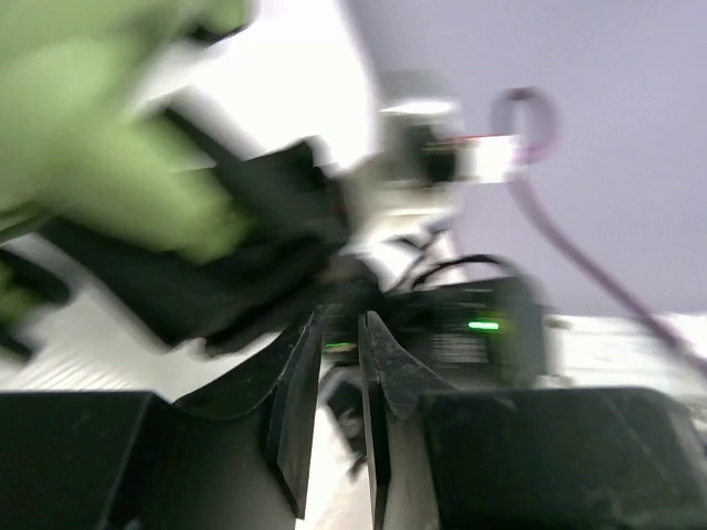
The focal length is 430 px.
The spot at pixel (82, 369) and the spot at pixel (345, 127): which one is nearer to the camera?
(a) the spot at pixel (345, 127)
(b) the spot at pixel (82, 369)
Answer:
b
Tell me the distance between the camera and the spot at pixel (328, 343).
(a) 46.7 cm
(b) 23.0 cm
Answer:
b
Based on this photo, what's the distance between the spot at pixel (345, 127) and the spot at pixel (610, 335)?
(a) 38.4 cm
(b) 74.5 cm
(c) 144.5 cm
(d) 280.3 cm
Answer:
a
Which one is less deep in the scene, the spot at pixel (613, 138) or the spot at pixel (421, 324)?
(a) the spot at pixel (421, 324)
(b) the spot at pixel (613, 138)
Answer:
a
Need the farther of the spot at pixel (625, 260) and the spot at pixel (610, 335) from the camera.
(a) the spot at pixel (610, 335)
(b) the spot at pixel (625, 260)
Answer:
b
